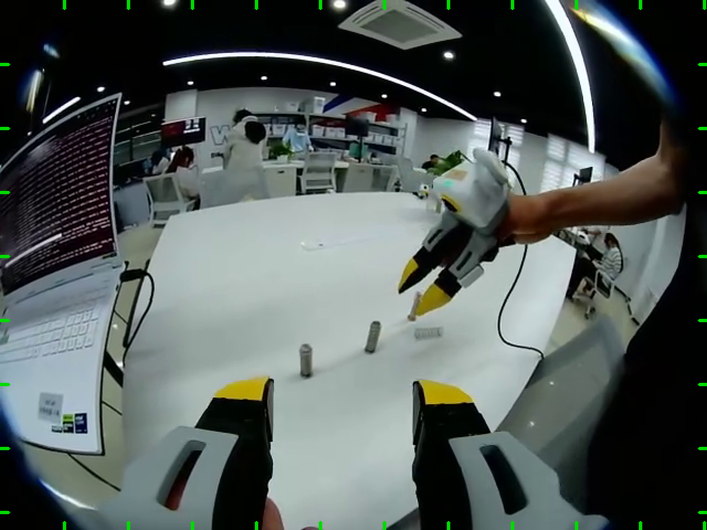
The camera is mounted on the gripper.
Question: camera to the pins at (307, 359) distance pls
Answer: approx. 0.269 m

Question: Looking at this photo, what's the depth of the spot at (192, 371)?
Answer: approx. 0.260 m

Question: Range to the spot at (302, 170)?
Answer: approx. 2.934 m

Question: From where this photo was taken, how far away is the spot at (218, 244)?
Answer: approx. 0.609 m

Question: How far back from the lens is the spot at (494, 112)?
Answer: approx. 3.973 m

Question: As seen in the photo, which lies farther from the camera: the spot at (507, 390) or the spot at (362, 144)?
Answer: the spot at (362, 144)

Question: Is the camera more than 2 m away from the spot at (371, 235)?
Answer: nope

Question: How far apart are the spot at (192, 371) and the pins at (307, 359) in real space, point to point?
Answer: approx. 0.177 m

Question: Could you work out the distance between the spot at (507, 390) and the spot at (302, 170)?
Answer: approx. 3.238 m

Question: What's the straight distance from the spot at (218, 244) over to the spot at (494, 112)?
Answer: approx. 6.683 m

